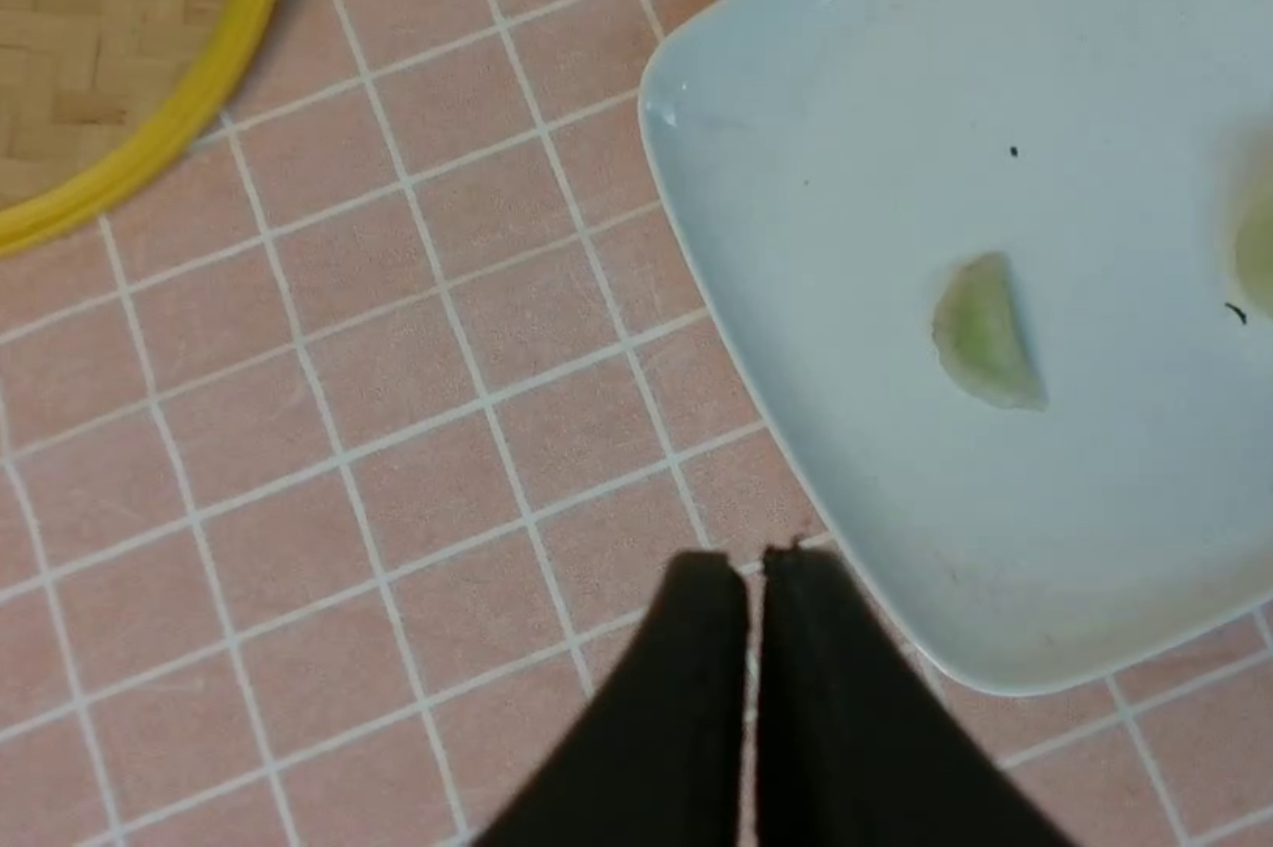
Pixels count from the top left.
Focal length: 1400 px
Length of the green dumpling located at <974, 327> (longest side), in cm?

4.4 cm.

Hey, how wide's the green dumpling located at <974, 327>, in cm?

2.5 cm.

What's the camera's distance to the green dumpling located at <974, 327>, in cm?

42.7 cm.

